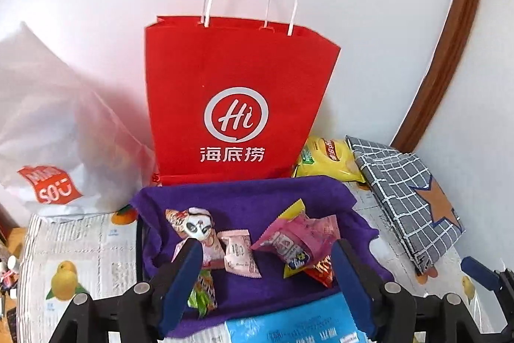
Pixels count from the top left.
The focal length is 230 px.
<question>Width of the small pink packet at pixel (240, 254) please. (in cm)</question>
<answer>I'd estimate 4.0 cm.</answer>
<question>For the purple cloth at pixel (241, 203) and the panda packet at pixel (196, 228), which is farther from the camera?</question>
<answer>The purple cloth, it's more distant.</answer>
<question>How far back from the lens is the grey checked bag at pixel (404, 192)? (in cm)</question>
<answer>47.4 cm, roughly.</answer>
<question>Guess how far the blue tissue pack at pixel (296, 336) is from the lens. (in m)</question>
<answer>Somewhere near 0.199 m.</answer>
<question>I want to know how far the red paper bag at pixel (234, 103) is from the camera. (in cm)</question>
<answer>Roughly 26.7 cm.</answer>
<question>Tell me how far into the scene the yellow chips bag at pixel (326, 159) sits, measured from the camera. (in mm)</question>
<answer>The camera is 445 mm from the yellow chips bag at pixel (326, 159).</answer>
